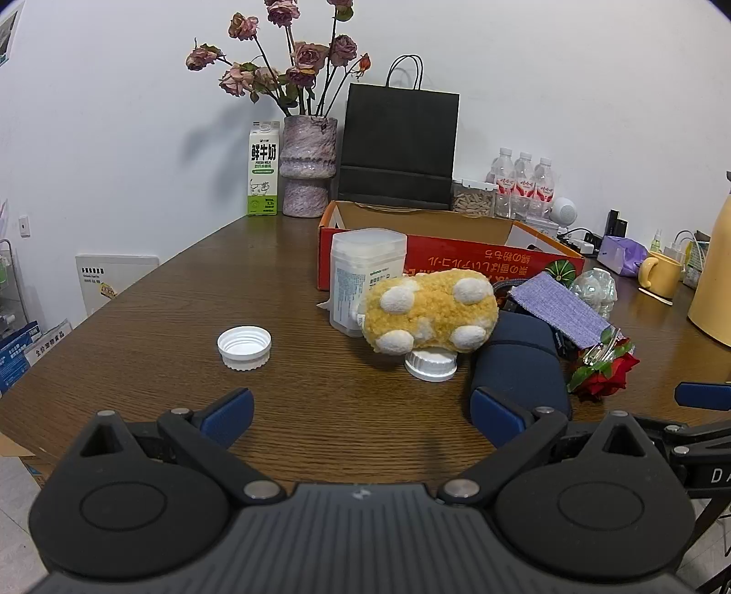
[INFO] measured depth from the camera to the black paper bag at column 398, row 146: 0.701 m
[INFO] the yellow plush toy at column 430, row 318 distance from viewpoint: 0.230 m
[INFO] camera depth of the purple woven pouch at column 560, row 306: 0.312 m
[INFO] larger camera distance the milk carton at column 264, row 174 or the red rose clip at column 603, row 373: the milk carton
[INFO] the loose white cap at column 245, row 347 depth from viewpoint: 0.236 m
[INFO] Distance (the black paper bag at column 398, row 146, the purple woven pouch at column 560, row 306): 0.541 m
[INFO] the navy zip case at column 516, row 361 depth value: 0.217 m
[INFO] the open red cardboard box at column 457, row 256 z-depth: 0.357 m
